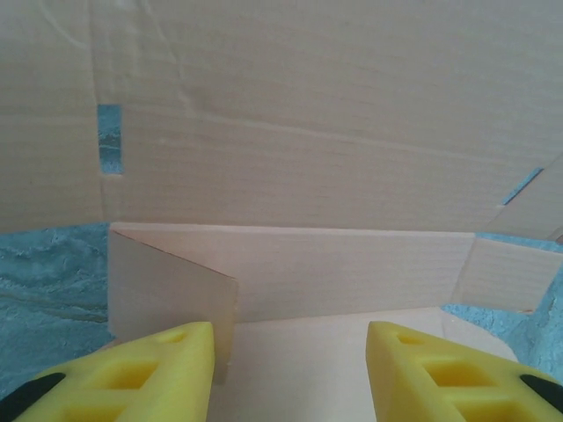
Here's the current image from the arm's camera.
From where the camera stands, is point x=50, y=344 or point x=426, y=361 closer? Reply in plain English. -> Point x=426, y=361 is nearer the lens.
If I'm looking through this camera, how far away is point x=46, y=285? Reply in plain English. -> Depth: 17.8 centimeters.
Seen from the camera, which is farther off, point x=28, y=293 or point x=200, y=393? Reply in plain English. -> Point x=28, y=293 is farther.
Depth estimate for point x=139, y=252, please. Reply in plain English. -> 8.7 centimeters.
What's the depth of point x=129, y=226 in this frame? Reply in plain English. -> It's 8.5 centimeters away.
